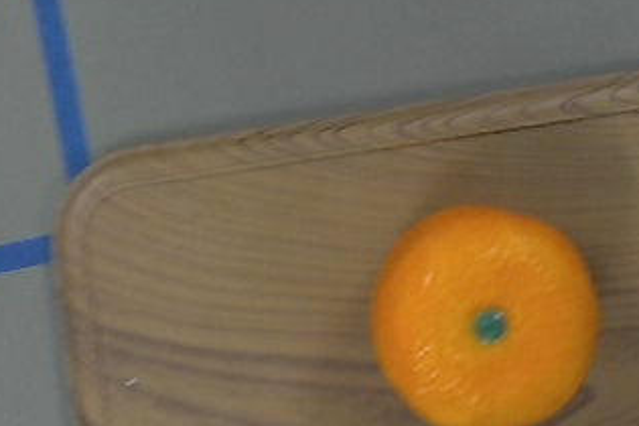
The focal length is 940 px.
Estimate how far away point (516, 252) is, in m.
0.277
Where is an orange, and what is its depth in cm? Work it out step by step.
Pixel: (483, 313)
Edge pixels: (372, 320), (599, 320)
Apparent span = 599 - 372 = 227 px
Real span ~ 6.7 cm
Depth = focal length * real span / apparent span = 940 * 6.7 / 227 = 27.7 cm
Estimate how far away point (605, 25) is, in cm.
34.0
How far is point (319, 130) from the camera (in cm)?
33.0
